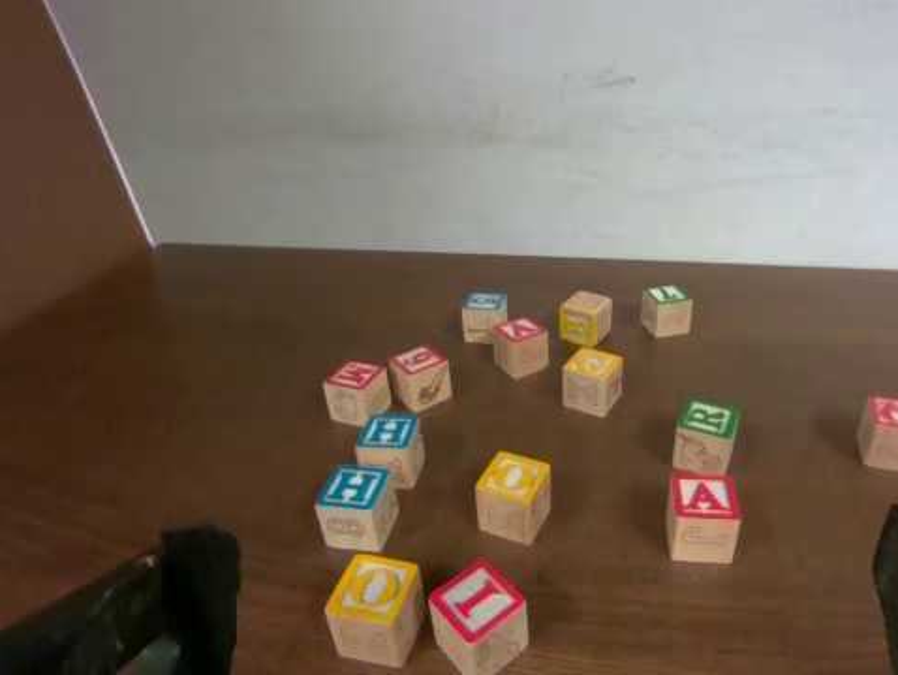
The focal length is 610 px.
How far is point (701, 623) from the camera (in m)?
0.271
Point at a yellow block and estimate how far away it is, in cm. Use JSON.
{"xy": [369, 596], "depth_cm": 25.1}
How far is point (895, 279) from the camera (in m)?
0.574
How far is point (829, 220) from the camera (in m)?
0.574
